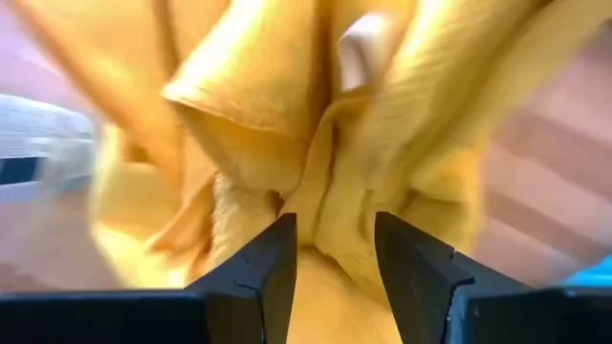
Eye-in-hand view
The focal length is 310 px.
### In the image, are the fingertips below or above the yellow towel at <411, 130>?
Below.

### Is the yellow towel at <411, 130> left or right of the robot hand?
Right.

